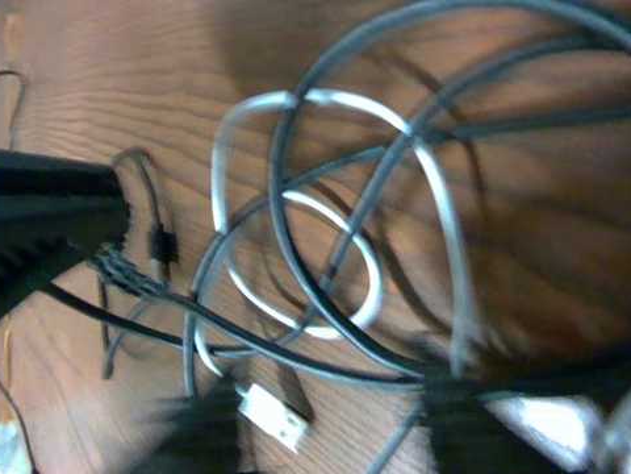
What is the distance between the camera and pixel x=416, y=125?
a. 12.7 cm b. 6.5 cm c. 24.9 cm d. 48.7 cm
a. 12.7 cm

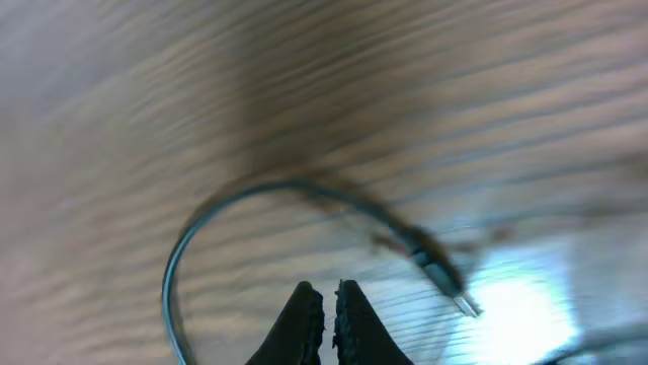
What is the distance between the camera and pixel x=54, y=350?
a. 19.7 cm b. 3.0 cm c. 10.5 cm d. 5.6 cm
a. 19.7 cm

